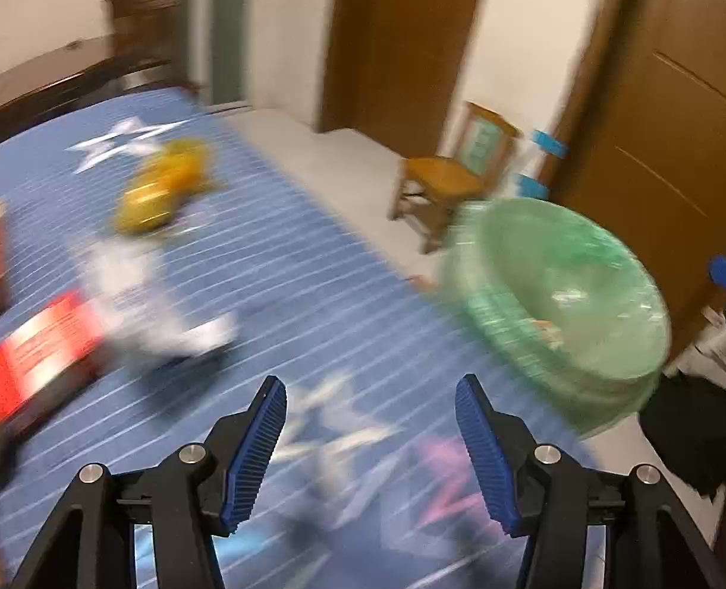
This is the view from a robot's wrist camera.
**Question:** What is the direct line distance between the spot at pixel 518,345 and the spot at pixel 320,493?
1: 8.2 centimeters
2: 4.0 centimeters
3: 16.8 centimeters
**Answer:** 3

**Question:** depth from camera for the spot at pixel 320,493
1: 14.7 centimeters
2: 7.5 centimeters
**Answer:** 1

**Question:** Is the spot at pixel 285,165 set back farther from the camera than the spot at pixel 673,259?
1: Yes
2: No
**Answer:** 1

**Question:** Give me the depth of the spot at pixel 515,3.
1: 27.6 centimeters
2: 48.3 centimeters
3: 15.7 centimeters
4: 84.5 centimeters
**Answer:** 4

**Question:** Depth to the spot at pixel 513,488, please.
1: 2.5 centimeters
2: 10.7 centimeters
3: 4.1 centimeters
4: 6.6 centimeters
**Answer:** 4

**Question:** Depth of the spot at pixel 228,29 from the viewer?
1: 165.4 centimeters
2: 99.3 centimeters
**Answer:** 1

**Question:** Any idea how far the spot at pixel 228,29 is from the spot at pixel 285,165?
1: 107.5 centimeters
2: 231.9 centimeters
3: 500.2 centimeters
**Answer:** 1

**Question:** I'd like the distance from the camera to the spot at pixel 518,345.
1: 51.1 centimeters
2: 24.0 centimeters
**Answer:** 2

